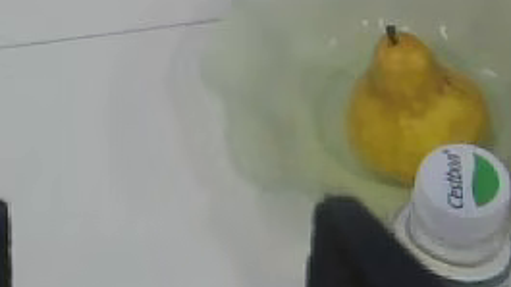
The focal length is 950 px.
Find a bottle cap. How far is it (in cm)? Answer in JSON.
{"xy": [461, 187], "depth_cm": 33.2}
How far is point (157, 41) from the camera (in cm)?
62.9
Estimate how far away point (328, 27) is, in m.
0.60
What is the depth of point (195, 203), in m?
0.55
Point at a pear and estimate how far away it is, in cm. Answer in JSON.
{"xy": [411, 106], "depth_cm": 49.0}
